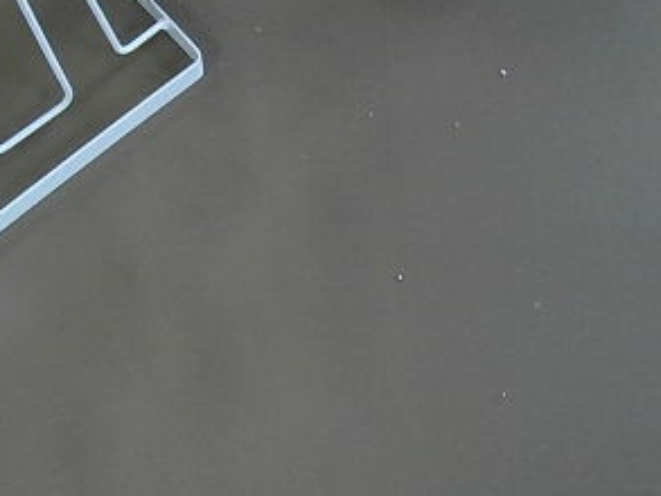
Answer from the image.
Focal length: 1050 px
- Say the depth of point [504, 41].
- Point [504, 41] sits about 0.492 m away.
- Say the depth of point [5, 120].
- Point [5, 120] sits about 0.468 m away.
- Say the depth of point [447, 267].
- Point [447, 267] sits about 0.457 m away.
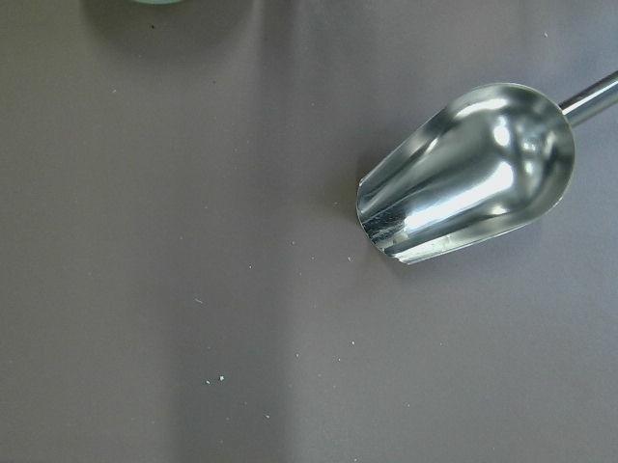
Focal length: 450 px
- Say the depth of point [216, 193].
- Point [216, 193] sits about 0.340 m away.
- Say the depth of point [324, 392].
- Point [324, 392] sits about 0.334 m away.
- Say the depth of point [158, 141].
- Point [158, 141] sits about 0.343 m away.
